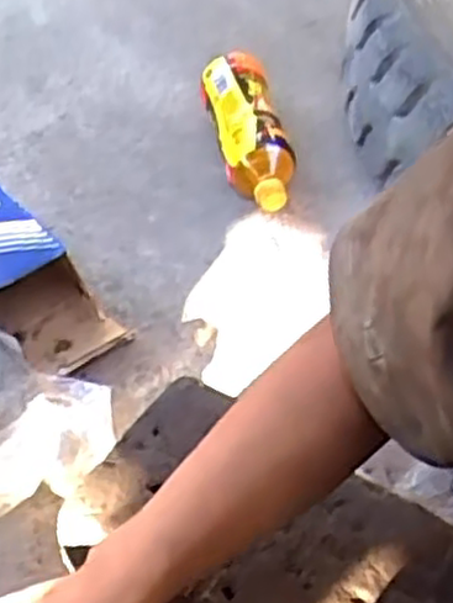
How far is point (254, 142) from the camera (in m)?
0.85
